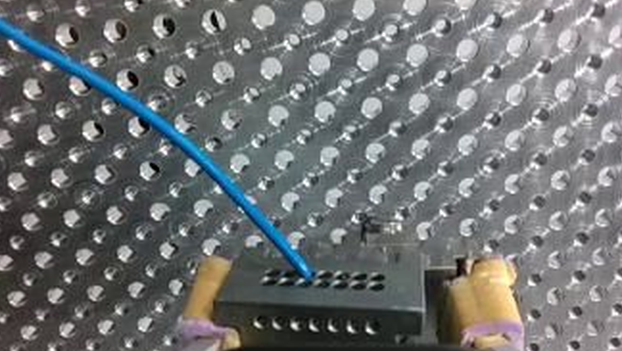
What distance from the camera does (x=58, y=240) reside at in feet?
0.909

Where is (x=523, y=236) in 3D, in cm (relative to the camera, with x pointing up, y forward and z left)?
(-2.8, 26.0, -9.8)

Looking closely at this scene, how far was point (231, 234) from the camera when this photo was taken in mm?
270

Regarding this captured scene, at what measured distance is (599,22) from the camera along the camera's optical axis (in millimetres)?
225

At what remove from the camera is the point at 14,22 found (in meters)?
0.242

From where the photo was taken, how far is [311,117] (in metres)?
0.247

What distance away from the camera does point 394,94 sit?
0.792 feet

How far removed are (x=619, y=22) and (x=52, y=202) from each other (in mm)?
253

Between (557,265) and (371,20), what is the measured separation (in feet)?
0.469

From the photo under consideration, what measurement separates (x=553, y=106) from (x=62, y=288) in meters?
0.242

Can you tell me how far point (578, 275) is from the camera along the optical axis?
26.7 cm

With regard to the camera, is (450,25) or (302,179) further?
(302,179)

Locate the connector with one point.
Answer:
(321, 300)

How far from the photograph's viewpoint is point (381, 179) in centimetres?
25.5

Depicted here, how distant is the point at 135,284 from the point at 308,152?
0.356 ft

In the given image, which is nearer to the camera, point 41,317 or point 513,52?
point 513,52

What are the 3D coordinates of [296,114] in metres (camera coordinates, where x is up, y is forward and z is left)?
(0.026, 0.247, 0.006)
